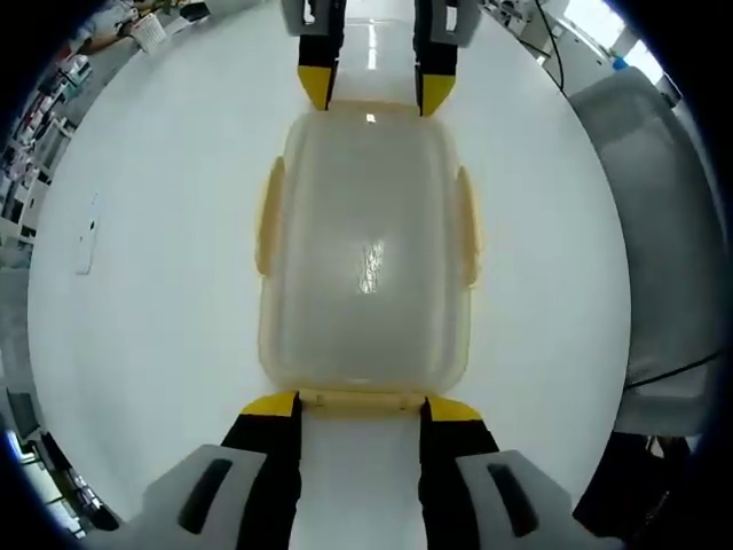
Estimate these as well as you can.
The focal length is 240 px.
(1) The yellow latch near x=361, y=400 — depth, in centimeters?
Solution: Roughly 10.5 cm
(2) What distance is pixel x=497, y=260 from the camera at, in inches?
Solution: Roughly 5.2 in
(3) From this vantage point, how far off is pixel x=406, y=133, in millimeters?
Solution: Roughly 138 mm
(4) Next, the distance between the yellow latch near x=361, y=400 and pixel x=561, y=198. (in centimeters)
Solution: Roughly 21.1 cm
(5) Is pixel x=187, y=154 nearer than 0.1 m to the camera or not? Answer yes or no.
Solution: No
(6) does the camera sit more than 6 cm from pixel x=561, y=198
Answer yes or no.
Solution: Yes
